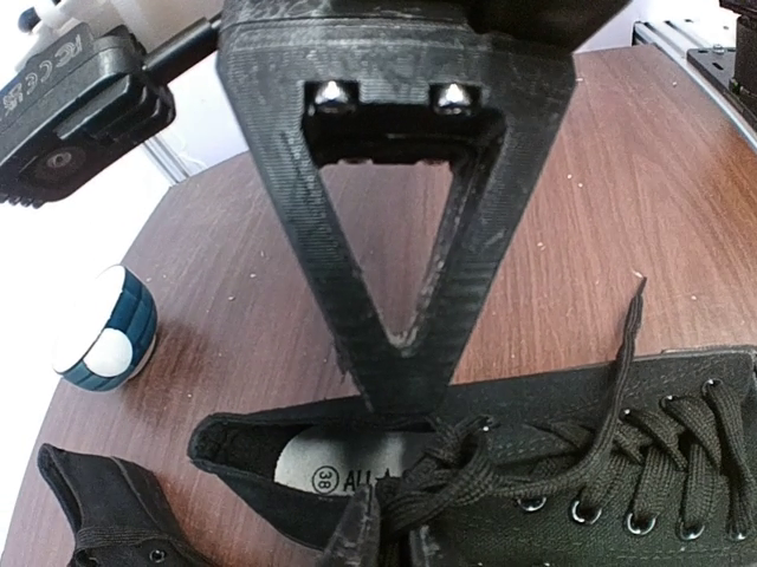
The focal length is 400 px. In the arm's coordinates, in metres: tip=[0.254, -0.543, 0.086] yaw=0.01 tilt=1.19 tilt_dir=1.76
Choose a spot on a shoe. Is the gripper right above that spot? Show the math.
Shoe: pixel (619, 463)
Going straight down, the gripper lands at: (393, 501)
Offset right in the image ≈ 0.060 m
Offset up in the image ≈ 0.005 m
Image right, in the arm's axes = (cos(yaw), sin(yaw)) = (cos(0.01), sin(0.01)) = (1.000, 0.010)
Image up, in the arm's axes = (-sin(yaw), cos(yaw)) = (-0.010, 1.000)
Move = offset right * image right + offset up * image up = 0.060 * (1.000, 0.010) + 0.005 * (-0.010, 1.000) = (0.060, 0.006) m
Goal = tip + move = (0.254, -0.543) + (0.060, 0.006) = (0.314, -0.537) m
Distance to move = sqrt(0.060^2 + 0.006^2) = 0.060 m
Lined up (within 0.02 m)? 0.060 >= 0.02, so no
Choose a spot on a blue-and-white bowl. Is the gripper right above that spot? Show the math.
Blue-and-white bowl: pixel (107, 343)
Going straight down, the gripper lands at: (393, 501)
Offset right in the image ≈ -0.238 m
Offset up in the image ≈ 0.112 m
Image right, in the arm's axes = (cos(yaw), sin(yaw)) = (cos(0.01), sin(0.01)) = (1.000, 0.010)
Image up, in the arm's axes = (-sin(yaw), cos(yaw)) = (-0.010, 1.000)
Move = offset right * image right + offset up * image up = -0.238 * (1.000, 0.010) + 0.112 * (-0.010, 1.000) = (-0.239, 0.110) m
Goal = tip + move = (0.254, -0.543) + (-0.239, 0.110) = (0.015, -0.433) m
Distance to move = sqrt((-0.239)^2 + 0.110^2) = 0.263 m
Lined up (within 0.02 m)? 0.263 >= 0.02, so no
